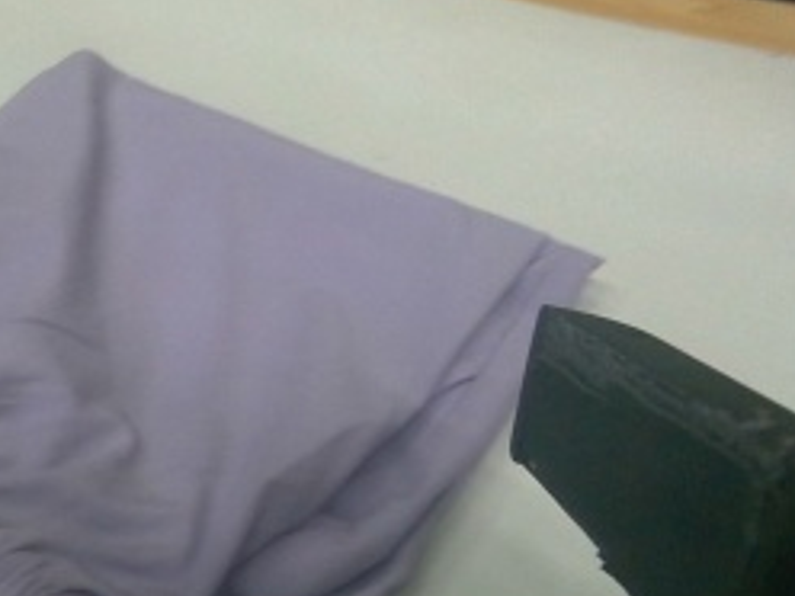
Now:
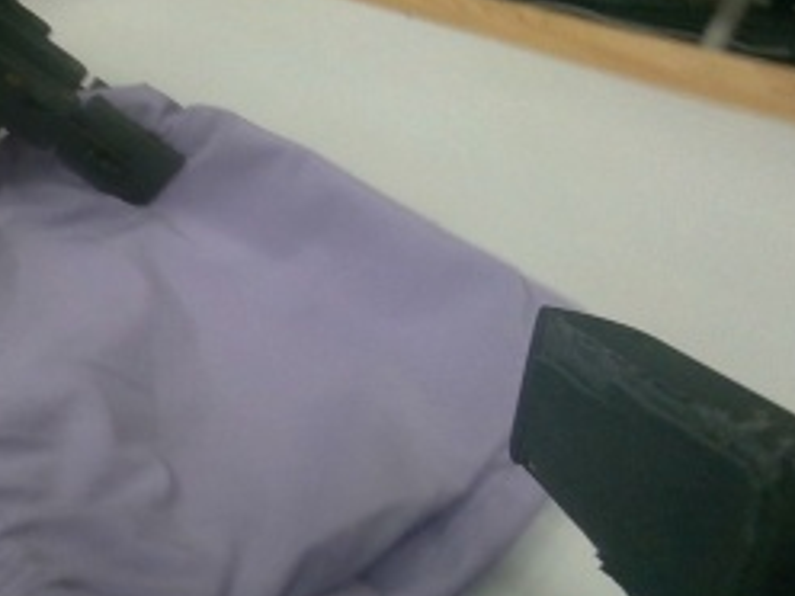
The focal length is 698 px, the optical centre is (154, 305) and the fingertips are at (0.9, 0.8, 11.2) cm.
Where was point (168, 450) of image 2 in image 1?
[129, 407]
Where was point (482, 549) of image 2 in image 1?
[445, 467]
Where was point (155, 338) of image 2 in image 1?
[102, 294]
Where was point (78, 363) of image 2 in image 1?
[29, 327]
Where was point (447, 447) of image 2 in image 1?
[405, 370]
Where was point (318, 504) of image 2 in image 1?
[280, 439]
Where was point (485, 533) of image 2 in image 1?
[447, 451]
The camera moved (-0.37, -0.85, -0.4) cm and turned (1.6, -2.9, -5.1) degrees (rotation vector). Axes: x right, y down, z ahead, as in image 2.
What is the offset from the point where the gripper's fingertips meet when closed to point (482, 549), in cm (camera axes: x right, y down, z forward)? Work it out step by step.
Same point in image 1: (445, 467)
Lens distortion: small
With the camera's turn undone = (445, 467) rotated by (-1.6, 2.9, 5.1) degrees = (473, 519)
Parallax in y = 519 − 549 = -30 px
Pixels from centre = 519 − 305 = 214 px
Depth = (focal length × move down − pixels from centre × move ahead) ÷ parallax = (698 × (-0.85) − 214 × (-0.4)) ÷ (-30) = (-593.3 − (-85.6)) ÷ (-30) = -507.7 ÷ (-30) = 16.9 cm
Right of the camera = (x − centre x) × depth ÷ focal length = (482 − 154) × 16.9 ÷ 698 = 7.9 cm
Down from the camera = (y − centre y) × depth ÷ focal length = (549 − 305) × 16.9 ÷ 698 = 5.9 cm
From the fingertips = (right, down, depth) − fingertips = (7.9, 5.9, 16.9) − (0.9, 0.8, 11.2) = (7.0, 5.1, 5.7) cm
Would the fingertips close on that exact spot? no
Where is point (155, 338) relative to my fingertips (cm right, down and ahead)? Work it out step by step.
Same point in image 1: (102, 294)
Lens distortion: small
With the camera's turn undone = (102, 294) rotated by (-1.6, 2.9, 5.1) degrees = (138, 310)
Parallax in y = 310 − 338 = -28 px
Pixels from centre = 310 − 305 = 5 px
Depth = (focal length × move down − pixels from centre × move ahead) ÷ parallax = (698 × (-0.85) − 5 × (-0.4)) ÷ (-28) = (-593.3 − (-2)) ÷ (-28) = -591.3 ÷ (-28) = 21.1 cm
Right of the camera = (x − centre x) × depth ÷ focal length = (155 − 154) × 21.1 ÷ 698 = 0.0 cm
Down from the camera = (y − centre y) × depth ÷ focal length = (338 − 305) × 21.1 ÷ 698 = 1.0 cm
From the fingertips = (right, down, depth) − fingertips = (0.0, 1.0, 21.1) − (0.9, 0.8, 11.2) = (-0.9, 0.2, 9.9) cm
Would the fingertips close on that exact spot? no
